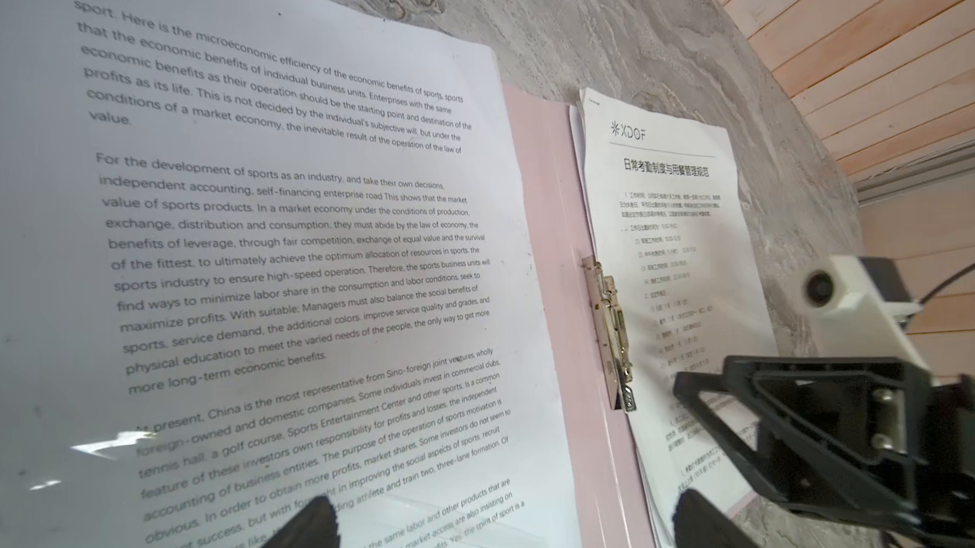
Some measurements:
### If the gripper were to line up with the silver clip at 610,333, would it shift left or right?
My answer: right.

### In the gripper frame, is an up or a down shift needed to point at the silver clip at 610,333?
The gripper should go down.

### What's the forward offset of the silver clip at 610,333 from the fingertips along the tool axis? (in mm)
148 mm along the approach axis.

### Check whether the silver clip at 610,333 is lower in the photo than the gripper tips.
No.

